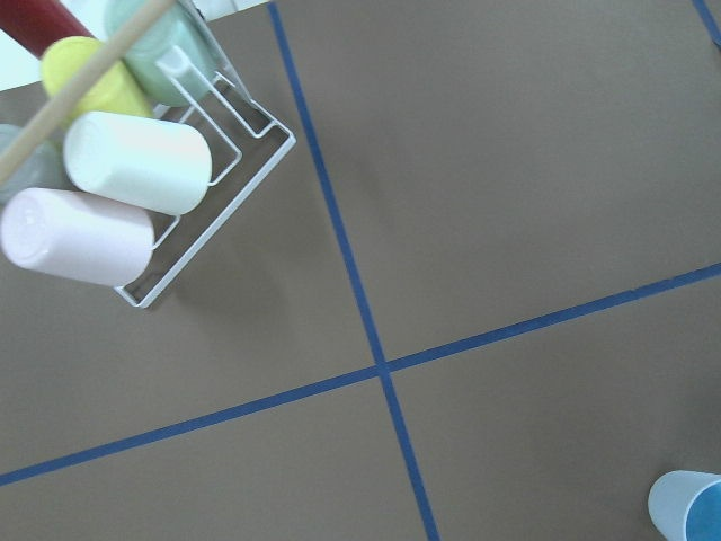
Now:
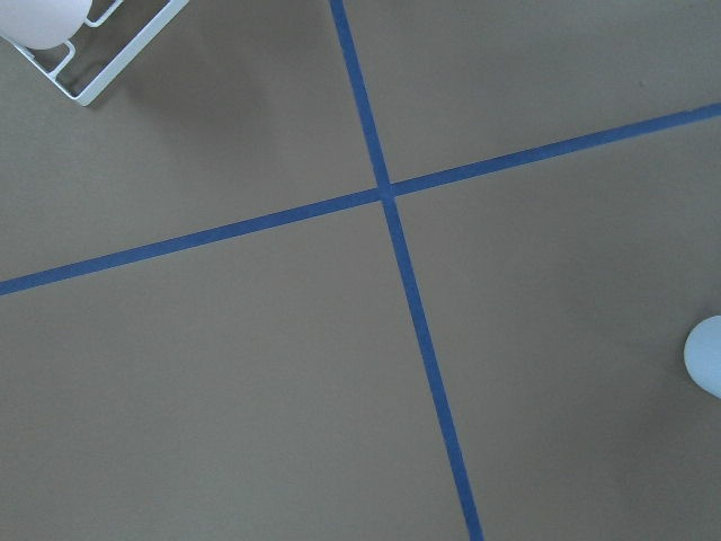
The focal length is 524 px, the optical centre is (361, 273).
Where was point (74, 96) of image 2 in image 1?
[137, 303]
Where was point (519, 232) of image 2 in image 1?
[496, 400]
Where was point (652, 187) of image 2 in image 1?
[607, 357]
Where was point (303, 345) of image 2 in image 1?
[318, 503]
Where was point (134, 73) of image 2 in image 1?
[182, 281]
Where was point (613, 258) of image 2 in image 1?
[578, 420]
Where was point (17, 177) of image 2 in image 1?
[91, 367]
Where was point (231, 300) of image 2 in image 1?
[258, 465]
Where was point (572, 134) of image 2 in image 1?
[534, 314]
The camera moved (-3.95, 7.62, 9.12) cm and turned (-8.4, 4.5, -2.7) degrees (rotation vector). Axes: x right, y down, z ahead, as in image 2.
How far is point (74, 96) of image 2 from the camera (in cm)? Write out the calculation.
Same point in image 1: (137, 303)
Lens distortion: small
Corrected for the turn = (137, 303) rotated by (8.4, -4.5, 2.7) degrees = (86, 214)
Shift in y = 214 - 96 = 118 px
Pixels from centre = 214 - 273 = -59 px
Depth = (focal length · move down - pixels from centre · move ahead) / shift = (524 · 7.62 - (-59) · 9.12) / 118 = (3992.88 - (-538.08)) / 118 = 4530.96 / 118 = 38.4 cm
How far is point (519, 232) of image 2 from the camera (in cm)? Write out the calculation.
Same point in image 1: (496, 400)
Lens distortion: small
Corrected for the turn = (496, 400) rotated by (8.4, -4.5, 2.7) degrees = (446, 324)
Shift in y = 324 - 232 = 92 px
Pixels from centre = 324 - 273 = 51 px
Depth = (focal length · move down - pixels from centre · move ahead) / shift = (524 · 7.62 - 51 · 9.12) / 92 = (3992.88 - 465.12) / 92 = 3527.76 / 92 = 38.3 cm
